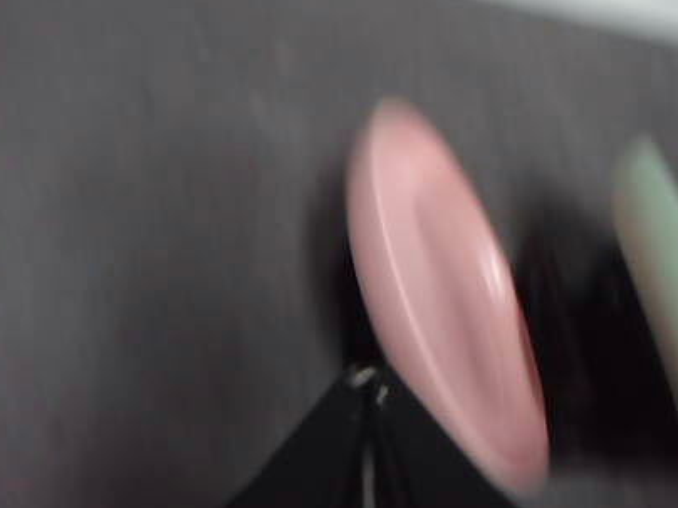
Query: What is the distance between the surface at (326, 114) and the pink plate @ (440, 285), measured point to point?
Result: 196 mm.
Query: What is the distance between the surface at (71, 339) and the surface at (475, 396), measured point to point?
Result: 205 mm.
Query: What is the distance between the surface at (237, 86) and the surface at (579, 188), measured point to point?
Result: 275 mm.
